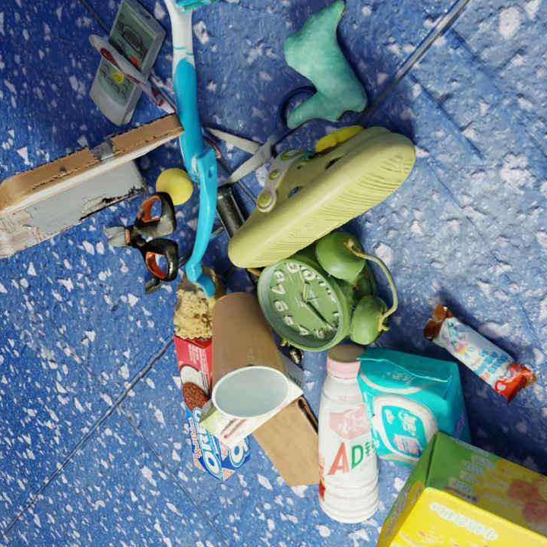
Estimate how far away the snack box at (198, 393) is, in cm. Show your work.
Edges: (197, 339), (225, 479)
Actual span across the view ≈ 17.8 cm
Apparent span = √((225 − 197)² + (479 − 339)²) = 143 px
Focal length ≈ 700 px
Distance = focal length × actual span / apparent span = 700 × 17.8 / 143 = 87.1 cm
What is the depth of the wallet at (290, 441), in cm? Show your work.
Edges: (273, 416), (319, 482)
Actual span across the view ≈ 9.7 cm
Apparent span = √((319 − 273)² + (482 − 416)²) = 80 px
Distance = focal length × actual span / apparent span = 700 × 9.7 / 80 = 84.9 cm
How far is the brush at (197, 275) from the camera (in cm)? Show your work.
Edges: (213, 152), (188, 339)
Actual span across the view ≈ 19.8 cm
Apparent span = √((213 − 188)² + (339 − 152)²) = 189 px
Distance = focal length × actual span / apparent span = 700 × 19.8 / 189 = 73.3 cm
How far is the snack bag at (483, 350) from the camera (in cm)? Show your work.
Edges: (433, 311), (529, 385)
Actual span across the view ≈ 10.8 cm
Apparent span = √((529 − 433)² + (385 − 311)²) = 121 px
Distance = focal length × actual span / apparent span = 700 × 10.8 / 121 = 62.5 cm
